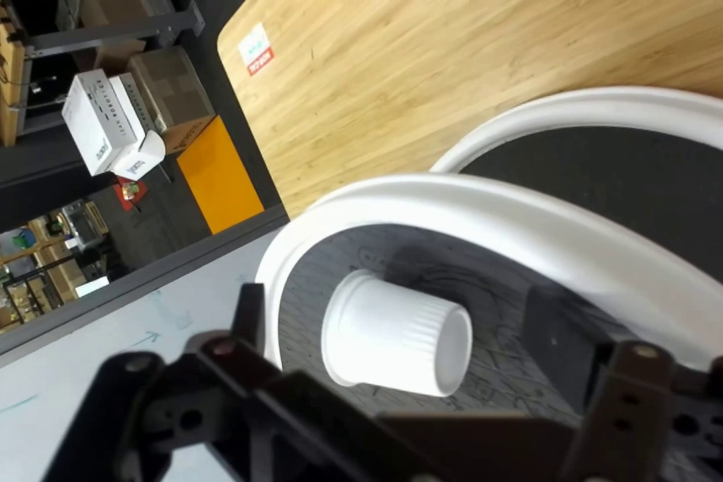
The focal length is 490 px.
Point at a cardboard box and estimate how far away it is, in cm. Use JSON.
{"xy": [176, 99], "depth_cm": 205.3}
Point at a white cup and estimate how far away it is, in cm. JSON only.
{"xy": [396, 332], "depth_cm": 19.4}
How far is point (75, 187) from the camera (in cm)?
270.7
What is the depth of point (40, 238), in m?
4.116
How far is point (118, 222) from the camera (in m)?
3.831
